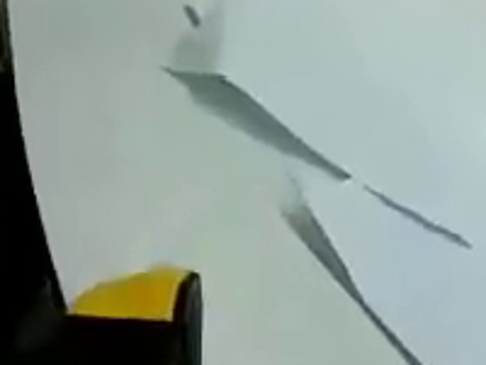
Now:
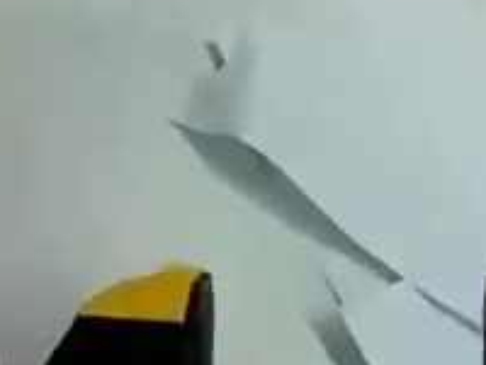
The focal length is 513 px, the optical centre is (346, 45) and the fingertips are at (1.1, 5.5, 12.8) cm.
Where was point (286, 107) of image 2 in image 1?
[258, 51]
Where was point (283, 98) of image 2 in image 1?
[255, 44]
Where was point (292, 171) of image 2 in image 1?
[259, 97]
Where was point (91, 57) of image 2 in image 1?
[94, 21]
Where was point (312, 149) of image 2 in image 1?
[274, 82]
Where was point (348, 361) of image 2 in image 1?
[313, 239]
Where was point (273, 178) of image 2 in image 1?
[243, 102]
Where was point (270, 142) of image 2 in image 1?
[240, 75]
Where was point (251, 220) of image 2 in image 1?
[227, 136]
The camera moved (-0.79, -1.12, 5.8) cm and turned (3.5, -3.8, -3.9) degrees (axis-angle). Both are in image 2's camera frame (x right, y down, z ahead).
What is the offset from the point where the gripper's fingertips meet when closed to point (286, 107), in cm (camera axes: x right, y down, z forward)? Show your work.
In image 1: (258, 51)
Lens distortion: small
Without the rotation = (258, 51) rotated by (-3.5, 3.8, 3.9) degrees = (291, 77)
Shift in y = 77 - 107 = -30 px
Pixels from centre = 77 - 45 = 32 px
Depth = (focal length * move down - pixels from centre * move ahead) / shift = (513 * (-1.12) - 32 * 5.8) / (-30) = (-574.56 - 185.6) / (-30) = -760.16 / (-30) = 25.3 cm
Right of the camera = (x - centre x) * depth / focal length = (286 - 346) * 25.3 / 513 = -3.0 cm
Down from the camera = (y - centre y) * depth / focal length = (107 - 45) * 25.3 / 513 = 3.1 cm
From the fingertips = (right, down, depth) - fingertips = (-3.0, 3.1, 25.3) - (1.1, 5.5, 12.8) = (-4.1, -2.4, 12.5) cm
Between the fingers? no
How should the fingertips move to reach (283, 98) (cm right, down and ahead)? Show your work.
In image 1: (255, 44)
Lens distortion: small
Without the rotation = (255, 44) rotated by (-3.5, 3.8, 3.9) degrees = (289, 70)
Shift in y = 70 - 98 = -28 px
Pixels from centre = 70 - 45 = 25 px
Depth = (focal length * move down - pixels from centre * move ahead) / shift = (513 * (-1.12) - 25 * 5.8) / (-28) = (-574.56 - 145) / (-28) = -719.56 / (-28) = 25.7 cm
Right of the camera = (x - centre x) * depth / focal length = (283 - 346) * 25.7 / 513 = -3.2 cm
Down from the camera = (y - centre y) * depth / focal length = (98 - 45) * 25.7 / 513 = 2.7 cm
From the fingertips = (right, down, depth) - fingertips = (-3.2, 2.7, 25.7) - (1.1, 5.5, 12.8) = (-4.3, -2.8, 12.9) cm
Between the fingers? no
